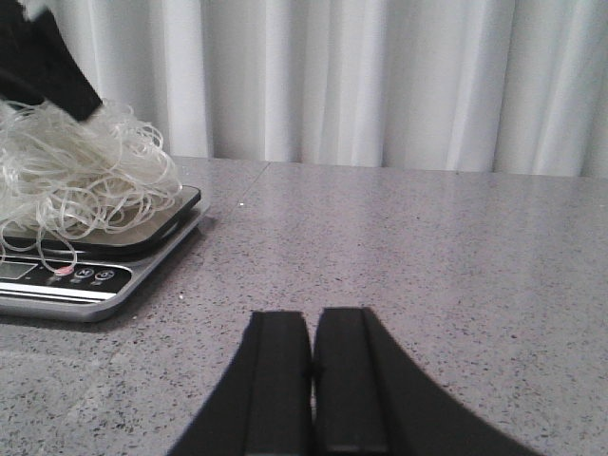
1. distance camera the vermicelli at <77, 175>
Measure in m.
About 0.350 metres.
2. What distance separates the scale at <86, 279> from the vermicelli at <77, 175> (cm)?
About 8.3 centimetres.
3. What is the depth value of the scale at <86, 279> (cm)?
About 31.9 centimetres.
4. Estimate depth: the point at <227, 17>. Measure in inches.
About 27.4 inches.
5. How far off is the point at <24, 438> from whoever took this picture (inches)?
About 8.7 inches.
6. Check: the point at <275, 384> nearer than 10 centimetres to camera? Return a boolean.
True
